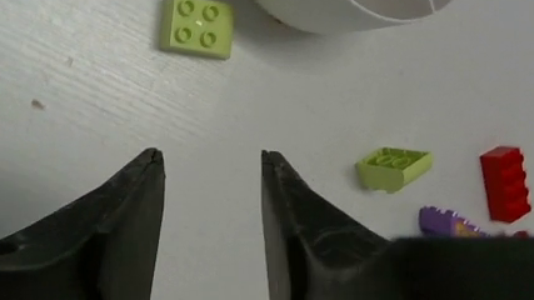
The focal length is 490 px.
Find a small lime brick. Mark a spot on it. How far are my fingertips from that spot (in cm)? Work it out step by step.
Where the fingertips would meet: at (211, 161), depth ≈ 14.9 cm
Small lime brick: at (195, 25), depth ≈ 29.4 cm
Forward = object depth - fingertip depth = 29.4 - 14.9 = 14.5 cm
Right of the fingertips ≈ -1.5 cm
Down from the fingertips ≈ -6.5 cm
Distance = √(forward² + right² + down²) = √(14.5² + (-1.5)² + (-6.5)²) = 16.0 cm
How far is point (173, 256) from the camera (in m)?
0.309
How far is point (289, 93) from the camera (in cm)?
34.8
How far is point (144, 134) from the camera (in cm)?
29.9
